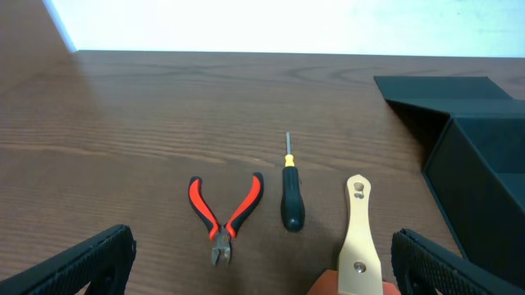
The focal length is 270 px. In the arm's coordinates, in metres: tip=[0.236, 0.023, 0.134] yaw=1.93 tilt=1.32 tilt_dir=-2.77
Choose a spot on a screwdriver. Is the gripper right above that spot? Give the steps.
Screwdriver: pixel (292, 206)
Where the gripper would land: below the image
Error right in the image ≈ 0.025 m
Error up in the image ≈ 0.114 m
Image right, in the arm's axes = (cos(yaw), sin(yaw)) = (cos(1.93), sin(1.93)) = (-0.352, 0.936)
Image up, in the arm's axes = (-sin(yaw), cos(yaw)) = (-0.936, -0.352)
Move = error right * image right + error up * image up = 0.025 * (-0.352, 0.936) + 0.114 * (-0.936, -0.352) = (-0.116, -0.017) m
New position = tip + move = (0.236, 0.023) + (-0.116, -0.017) = (0.120, 0.006) m
Length of the move = sqrt((-0.116)^2 + (-0.017)^2) = 0.117 m
Lined up (within 0.02 m)? 0.117 >= 0.02, so no
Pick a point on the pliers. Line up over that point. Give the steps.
Pliers: pixel (223, 232)
Where the gripper would land: below the image
Error right in the image ≈ -0.043 m
Error up in the image ≈ 0.091 m
Image right, in the arm's axes = (cos(yaw), sin(yaw)) = (cos(1.93), sin(1.93)) = (-0.352, 0.936)
Image up, in the arm's axes = (-sin(yaw), cos(yaw)) = (-0.936, -0.352)
Move = error right * image right + error up * image up = -0.043 * (-0.352, 0.936) + 0.091 * (-0.936, -0.352) = (-0.070, -0.072) m
New position = tip + move = (0.236, 0.023) + (-0.070, -0.072) = (0.166, -0.049) m
Length of the move = sqrt((-0.070)^2 + (-0.072)^2) = 0.100 m
Lined up before the move (within 0.02 m)? 0.100 >= 0.02, so no
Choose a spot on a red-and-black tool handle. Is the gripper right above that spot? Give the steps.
Red-and-black tool handle: pixel (250, 201)
Where the gripper would land: below the image
Error right in the image ≈ -0.018 m
Error up in the image ≈ 0.125 m
Image right, in the arm's axes = (cos(yaw), sin(yaw)) = (cos(1.93), sin(1.93)) = (-0.352, 0.936)
Image up, in the arm's axes = (-sin(yaw), cos(yaw)) = (-0.936, -0.352)
Move = error right * image right + error up * image up = -0.018 * (-0.352, 0.936) + 0.125 * (-0.936, -0.352) = (-0.111, -0.061) m
New position = tip + move = (0.236, 0.023) + (-0.111, -0.061) = (0.125, -0.038) m
Length of the move = sqrt((-0.111)^2 + (-0.061)^2) = 0.127 m
Lined up (within 0.02 m)? 0.127 >= 0.02, so no
